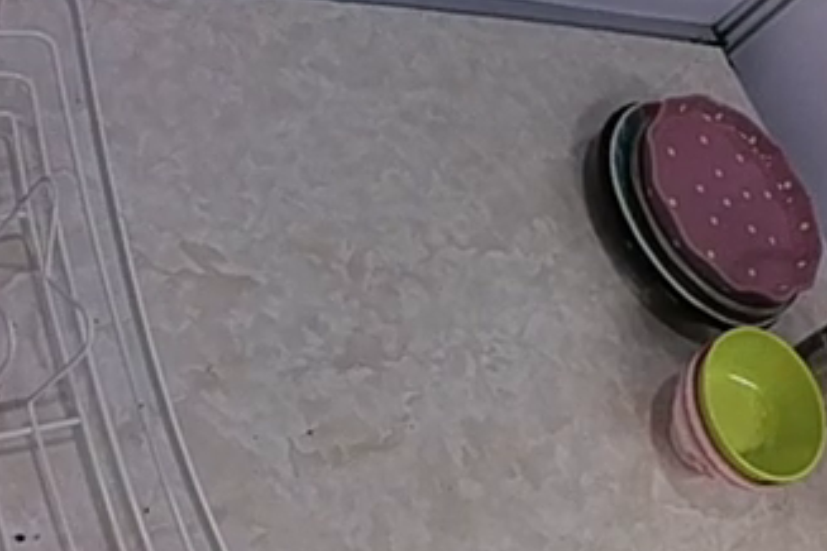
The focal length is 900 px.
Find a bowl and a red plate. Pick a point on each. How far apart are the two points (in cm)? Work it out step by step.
Bowl: at (762, 400), depth ~ 62.5 cm
Red plate: at (722, 185), depth ~ 73.9 cm
Gap in the image plane ~ 15.6 cm
Depth gap = 73.9 - 62.5 = 11.4 cm
Straight-line distance = sqrt(gap in the image plane**2 + depth gap**2) = sqrt(15.6**2 + 11.4**2) = 19.3 cm
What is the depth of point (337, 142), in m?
0.580
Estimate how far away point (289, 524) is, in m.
0.420
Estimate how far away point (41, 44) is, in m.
0.473
